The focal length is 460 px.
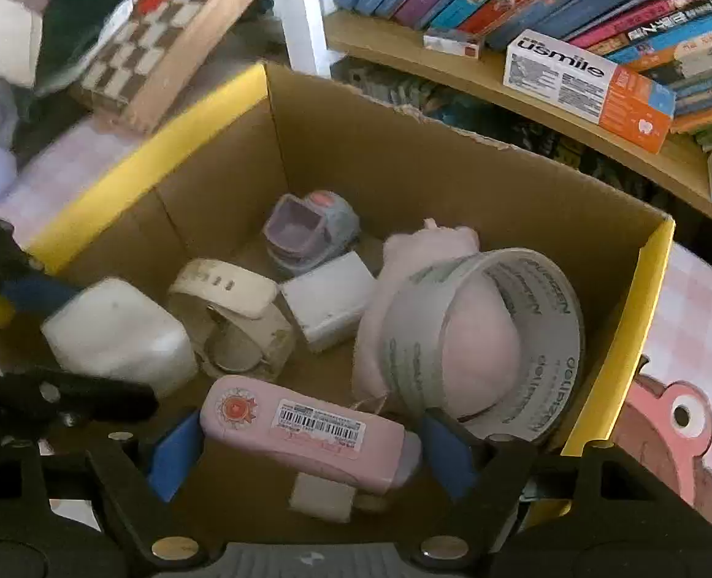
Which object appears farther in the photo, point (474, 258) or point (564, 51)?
point (564, 51)

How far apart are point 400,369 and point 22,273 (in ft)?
0.514

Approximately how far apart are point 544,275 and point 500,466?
0.119 meters

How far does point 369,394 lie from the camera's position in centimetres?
20.9

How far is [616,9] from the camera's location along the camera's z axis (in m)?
0.276

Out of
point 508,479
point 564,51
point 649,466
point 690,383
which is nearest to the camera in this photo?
point 508,479

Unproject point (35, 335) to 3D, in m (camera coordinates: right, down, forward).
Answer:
(-0.153, 0.021, 0.180)

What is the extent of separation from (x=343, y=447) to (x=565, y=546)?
0.086 meters

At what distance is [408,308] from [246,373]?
0.361 feet

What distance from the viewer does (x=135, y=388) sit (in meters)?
0.150

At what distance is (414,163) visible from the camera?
23.3 cm

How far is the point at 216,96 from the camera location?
230 millimetres

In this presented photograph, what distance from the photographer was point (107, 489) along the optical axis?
0.065 m

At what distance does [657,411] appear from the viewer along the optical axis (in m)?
0.229

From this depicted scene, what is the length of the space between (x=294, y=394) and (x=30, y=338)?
14.3 cm

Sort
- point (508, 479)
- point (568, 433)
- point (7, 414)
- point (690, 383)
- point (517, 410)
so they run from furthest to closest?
point (690, 383) > point (517, 410) > point (568, 433) > point (7, 414) > point (508, 479)

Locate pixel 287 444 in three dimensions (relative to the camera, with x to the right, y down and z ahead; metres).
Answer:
(-0.020, 0.046, 0.128)

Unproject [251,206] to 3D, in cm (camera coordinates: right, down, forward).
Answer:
(-7.0, -5.7, 30.2)

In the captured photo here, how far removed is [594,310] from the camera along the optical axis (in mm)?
215

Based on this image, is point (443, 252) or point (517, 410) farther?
point (443, 252)

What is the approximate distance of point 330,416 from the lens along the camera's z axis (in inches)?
5.28

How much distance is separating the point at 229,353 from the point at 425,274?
0.124 m
